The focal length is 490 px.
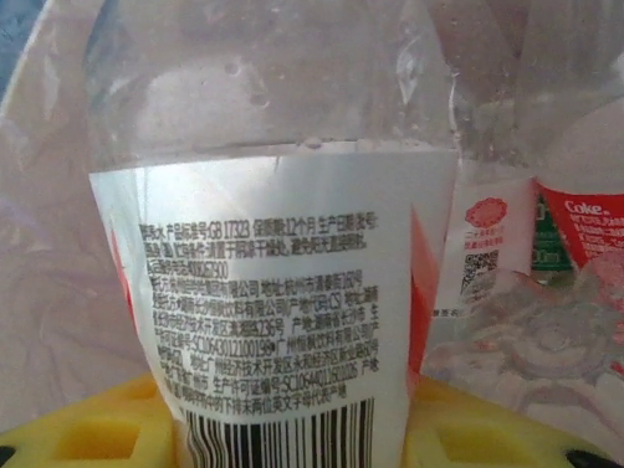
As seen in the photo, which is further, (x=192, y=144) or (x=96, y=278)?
(x=96, y=278)

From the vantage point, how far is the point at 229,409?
61 millimetres

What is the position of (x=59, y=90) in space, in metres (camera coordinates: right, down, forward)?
(-0.068, -0.039, 0.125)

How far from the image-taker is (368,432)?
0.213 feet

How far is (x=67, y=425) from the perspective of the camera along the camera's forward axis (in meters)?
0.069

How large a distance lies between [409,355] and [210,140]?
44 millimetres

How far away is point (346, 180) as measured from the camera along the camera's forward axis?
5.9cm

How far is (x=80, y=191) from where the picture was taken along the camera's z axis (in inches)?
5.45

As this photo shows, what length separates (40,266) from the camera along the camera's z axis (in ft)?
0.443

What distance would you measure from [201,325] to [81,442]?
0.027m

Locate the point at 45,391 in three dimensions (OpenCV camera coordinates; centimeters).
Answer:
(-7.6, 4.5, 13.5)

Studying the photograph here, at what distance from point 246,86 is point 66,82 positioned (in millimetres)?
75

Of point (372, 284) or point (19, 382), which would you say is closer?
point (372, 284)

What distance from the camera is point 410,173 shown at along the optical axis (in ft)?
0.208

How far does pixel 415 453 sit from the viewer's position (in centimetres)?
6.5

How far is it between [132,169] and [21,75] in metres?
0.084

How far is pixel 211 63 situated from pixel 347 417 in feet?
0.191

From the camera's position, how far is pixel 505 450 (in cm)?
7.0

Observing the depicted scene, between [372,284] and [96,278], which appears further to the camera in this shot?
[96,278]

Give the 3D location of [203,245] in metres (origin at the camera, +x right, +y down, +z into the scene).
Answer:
(-0.013, 0.001, 0.059)

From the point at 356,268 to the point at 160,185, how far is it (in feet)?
0.087
